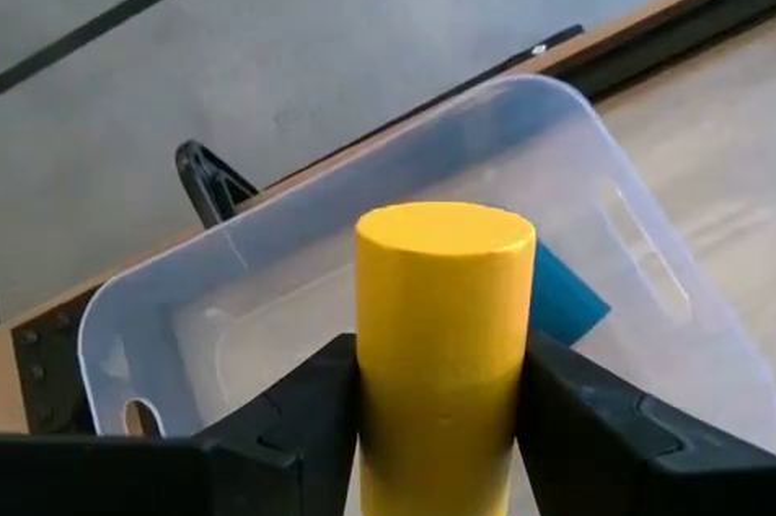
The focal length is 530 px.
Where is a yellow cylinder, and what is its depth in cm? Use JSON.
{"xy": [445, 251], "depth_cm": 7.2}
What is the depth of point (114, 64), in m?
1.45
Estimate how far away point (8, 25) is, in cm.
159.5
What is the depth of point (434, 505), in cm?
8.4
